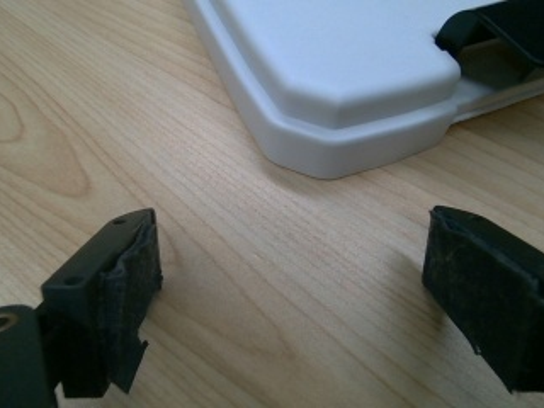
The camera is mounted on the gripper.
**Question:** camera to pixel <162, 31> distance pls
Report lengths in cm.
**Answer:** The camera is 16 cm from pixel <162, 31>.

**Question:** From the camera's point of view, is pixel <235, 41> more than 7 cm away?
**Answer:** Yes

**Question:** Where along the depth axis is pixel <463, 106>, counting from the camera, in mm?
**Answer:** 116 mm or so.

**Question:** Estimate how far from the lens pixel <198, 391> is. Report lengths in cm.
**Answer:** I'd estimate 9 cm.

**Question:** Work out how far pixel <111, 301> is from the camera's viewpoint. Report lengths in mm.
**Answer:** 63 mm or so.

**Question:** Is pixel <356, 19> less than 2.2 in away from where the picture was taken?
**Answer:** No

